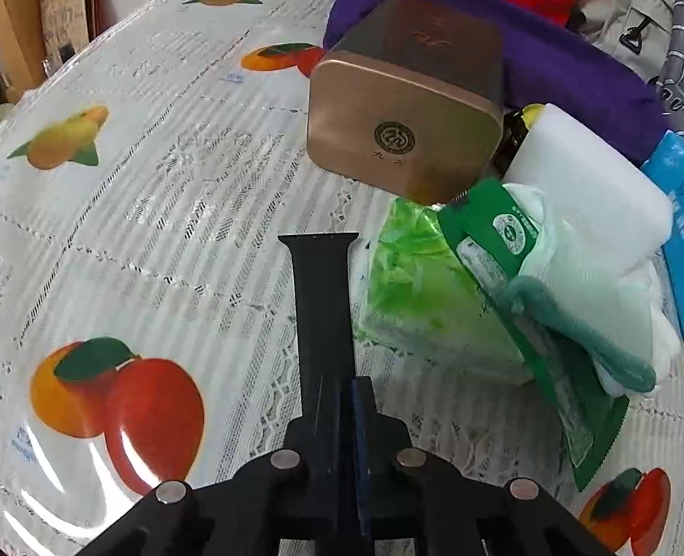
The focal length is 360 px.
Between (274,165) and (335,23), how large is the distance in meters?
0.129

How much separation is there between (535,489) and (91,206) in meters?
0.211

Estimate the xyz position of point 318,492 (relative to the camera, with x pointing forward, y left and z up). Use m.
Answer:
(0.069, 0.005, -0.046)

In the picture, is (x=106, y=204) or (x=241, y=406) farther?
(x=106, y=204)

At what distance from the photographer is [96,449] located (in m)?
0.104

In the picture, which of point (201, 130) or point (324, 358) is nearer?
point (324, 358)

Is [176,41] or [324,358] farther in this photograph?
[176,41]

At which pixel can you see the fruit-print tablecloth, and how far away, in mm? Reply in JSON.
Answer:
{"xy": [140, 192], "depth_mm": 159}

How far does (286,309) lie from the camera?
140mm

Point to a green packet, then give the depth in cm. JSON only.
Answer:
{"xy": [424, 287], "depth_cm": 11.9}

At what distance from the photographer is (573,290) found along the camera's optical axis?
10.2cm

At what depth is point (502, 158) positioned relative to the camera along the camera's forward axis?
18.9 cm

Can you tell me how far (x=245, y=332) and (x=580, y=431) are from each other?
0.133 meters

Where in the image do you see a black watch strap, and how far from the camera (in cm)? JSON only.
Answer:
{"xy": [321, 299], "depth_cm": 14.2}

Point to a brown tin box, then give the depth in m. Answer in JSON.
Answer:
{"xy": [406, 122], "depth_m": 0.137}

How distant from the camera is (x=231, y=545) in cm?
5.0

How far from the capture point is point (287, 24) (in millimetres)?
258

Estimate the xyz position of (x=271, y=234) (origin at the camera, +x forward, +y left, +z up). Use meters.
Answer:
(0.155, 0.031, 0.019)

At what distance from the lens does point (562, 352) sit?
0.351 ft

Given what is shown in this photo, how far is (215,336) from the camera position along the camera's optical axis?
0.132 metres

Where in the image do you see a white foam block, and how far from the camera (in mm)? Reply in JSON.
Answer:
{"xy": [589, 198], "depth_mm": 129}

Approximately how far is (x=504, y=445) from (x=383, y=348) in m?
0.065
